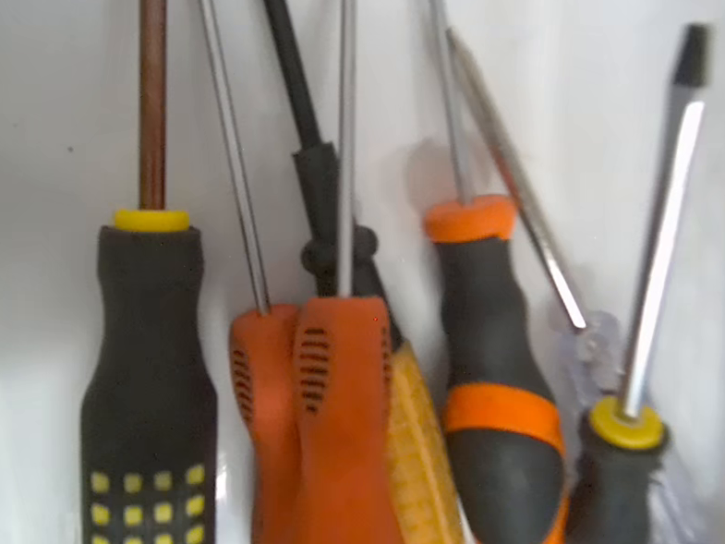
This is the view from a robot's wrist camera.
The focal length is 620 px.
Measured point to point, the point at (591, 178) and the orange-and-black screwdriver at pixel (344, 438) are 3.3 inches apart.
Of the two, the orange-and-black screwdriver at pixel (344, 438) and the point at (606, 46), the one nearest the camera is the orange-and-black screwdriver at pixel (344, 438).
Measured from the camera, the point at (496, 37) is 5.4 inches away.
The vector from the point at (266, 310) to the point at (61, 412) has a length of 1.9 inches.
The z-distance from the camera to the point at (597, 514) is 5.6 inches.
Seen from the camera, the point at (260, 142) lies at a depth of 5.1 inches.
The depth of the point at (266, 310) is 5.3 inches.
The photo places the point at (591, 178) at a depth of 5.9 inches.
